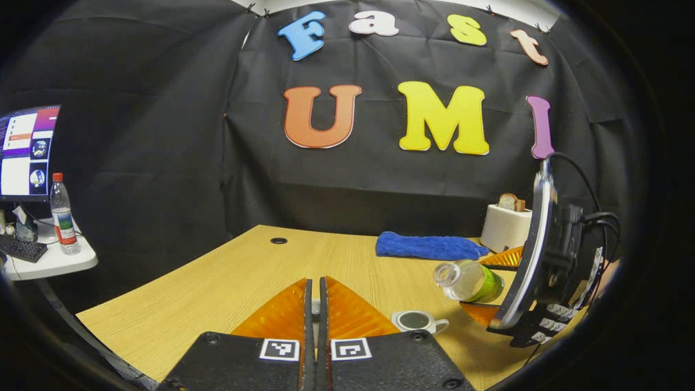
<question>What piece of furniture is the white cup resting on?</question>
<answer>A wooden table.</answer>
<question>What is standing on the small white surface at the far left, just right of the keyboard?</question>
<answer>It is a plastic bottle with a red cap.</answer>
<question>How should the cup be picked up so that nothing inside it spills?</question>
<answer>Keep it upright and lift gently.</answer>
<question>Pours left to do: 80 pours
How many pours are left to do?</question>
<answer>There are 80 pours left to do.</answer>
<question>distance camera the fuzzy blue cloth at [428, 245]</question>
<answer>~66.0 cm</answer>
